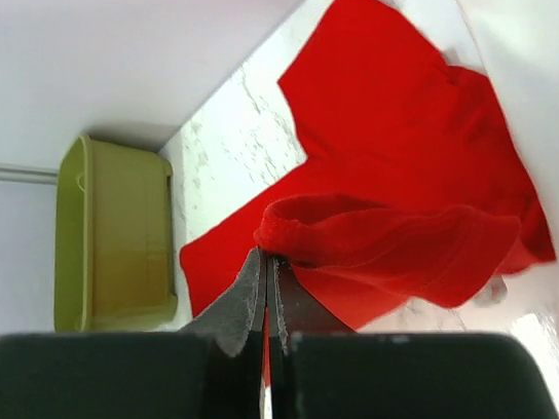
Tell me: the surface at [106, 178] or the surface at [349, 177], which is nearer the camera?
The surface at [349, 177].
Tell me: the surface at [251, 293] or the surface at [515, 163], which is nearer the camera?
The surface at [251, 293].
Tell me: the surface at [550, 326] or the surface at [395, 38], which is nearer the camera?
The surface at [550, 326].
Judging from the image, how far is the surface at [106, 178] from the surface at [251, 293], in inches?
26.2 inches.
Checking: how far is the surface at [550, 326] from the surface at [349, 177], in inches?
8.6 inches.
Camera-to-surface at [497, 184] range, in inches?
12.0 inches.
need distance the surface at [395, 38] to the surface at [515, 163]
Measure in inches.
6.8 inches.
